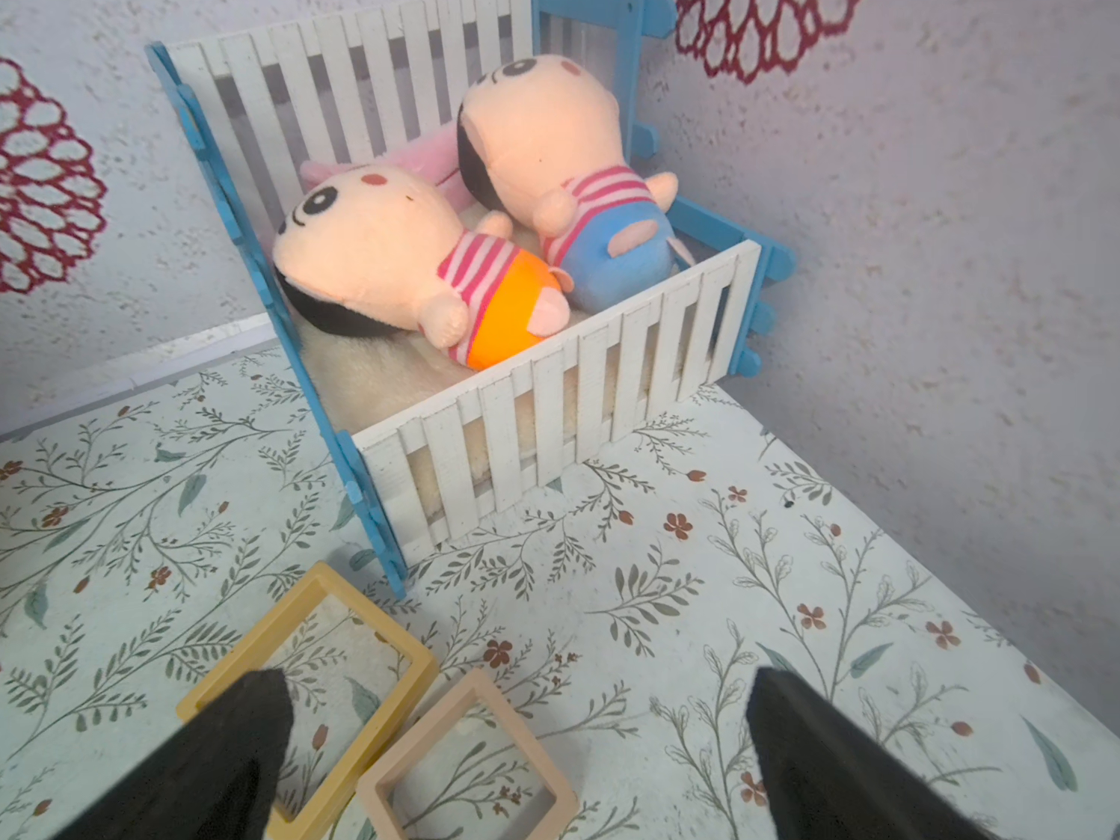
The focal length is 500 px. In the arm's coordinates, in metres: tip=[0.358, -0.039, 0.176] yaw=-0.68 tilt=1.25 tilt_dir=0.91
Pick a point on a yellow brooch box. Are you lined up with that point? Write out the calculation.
Yellow brooch box: at (376, 615)
Spot straight below the gripper: (547, 836)
Error right in the picture: about -0.087 m
Error up in the picture: about 0.085 m
Picture right, in the arm's axes = (cos(yaw), sin(yaw)) = (cos(-0.68), sin(-0.68)) = (0.778, -0.629)
Picture up, in the arm's axes = (-sin(yaw), cos(yaw)) = (0.629, 0.778)
Move = error right * picture right + error up * picture up = -0.087 * (0.778, -0.629) + 0.085 * (0.629, 0.778) = (-0.014, 0.121) m
New position = tip + move = (0.358, -0.039) + (-0.014, 0.121) = (0.344, 0.082) m
Length of the move = sqrt((-0.014)^2 + 0.121^2) = 0.122 m
Lined up (within 0.02 m)? 0.122 >= 0.02, so no
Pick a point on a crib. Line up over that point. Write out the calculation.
Crib: at (552, 411)
Spot straight below the gripper: (547, 836)
Error right in the picture: about 0.010 m
Error up in the picture: about 0.177 m
Picture right, in the arm's axes = (cos(yaw), sin(yaw)) = (cos(-0.68), sin(-0.68)) = (0.778, -0.629)
Picture up, in the arm's axes = (-sin(yaw), cos(yaw)) = (0.629, 0.778)
Move = error right * picture right + error up * picture up = 0.010 * (0.778, -0.629) + 0.177 * (0.629, 0.778) = (0.119, 0.131) m
New position = tip + move = (0.358, -0.039) + (0.119, 0.131) = (0.477, 0.092) m
Length of the move = sqrt(0.119^2 + 0.131^2) = 0.177 m
Lined up already (within 0.02 m)? 0.177 >= 0.02, so no
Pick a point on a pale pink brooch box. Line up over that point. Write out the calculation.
Pale pink brooch box: at (419, 730)
Spot straight below the gripper: (547, 836)
Error right in the picture: about -0.057 m
Error up in the picture: about 0.035 m
Picture right, in the arm's axes = (cos(yaw), sin(yaw)) = (cos(-0.68), sin(-0.68)) = (0.778, -0.629)
Picture up, in the arm's axes = (-sin(yaw), cos(yaw)) = (0.629, 0.778)
Move = error right * picture right + error up * picture up = -0.057 * (0.778, -0.629) + 0.035 * (0.629, 0.778) = (-0.022, 0.063) m
New position = tip + move = (0.358, -0.039) + (-0.022, 0.063) = (0.336, 0.024) m
Length of the move = sqrt((-0.022)^2 + 0.063^2) = 0.067 m
Lined up already (within 0.02 m)? 0.067 >= 0.02, so no
